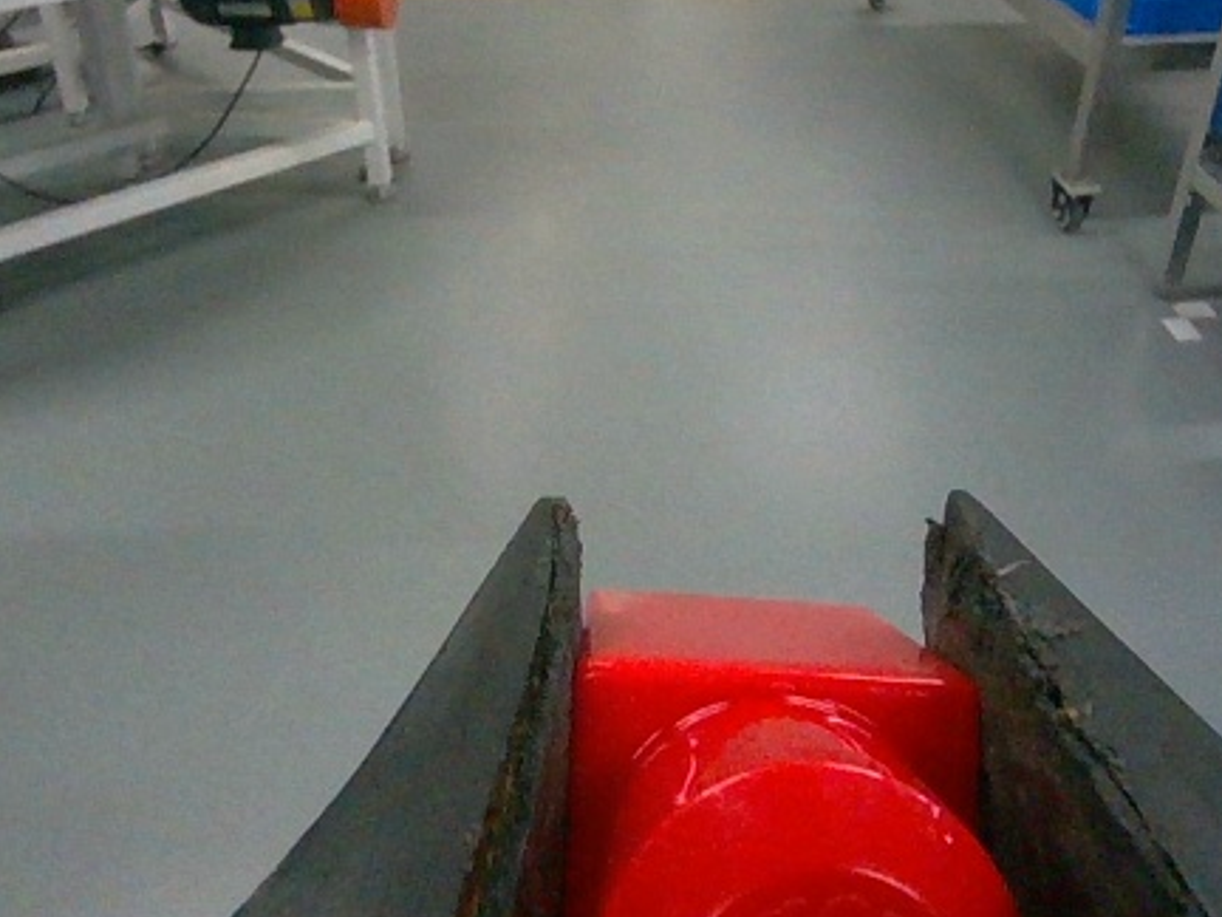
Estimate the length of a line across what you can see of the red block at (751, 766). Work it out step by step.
Real size ~ 2.9 cm
Endpoints: (572, 766), (977, 766)
Size in the image = 977 - 572 = 405 px
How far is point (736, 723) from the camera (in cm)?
8.0
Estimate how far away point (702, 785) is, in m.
0.072
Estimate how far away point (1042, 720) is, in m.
0.074
